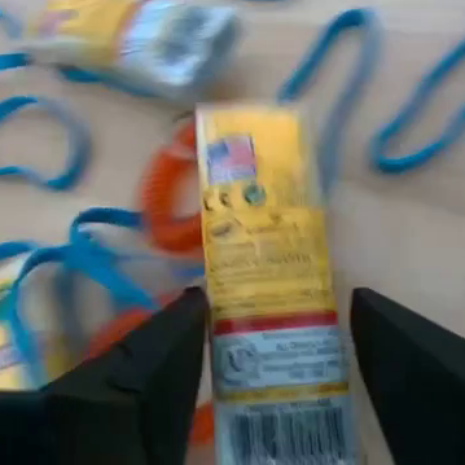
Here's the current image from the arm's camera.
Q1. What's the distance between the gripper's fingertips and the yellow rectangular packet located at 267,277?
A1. 0.5 inches, roughly.

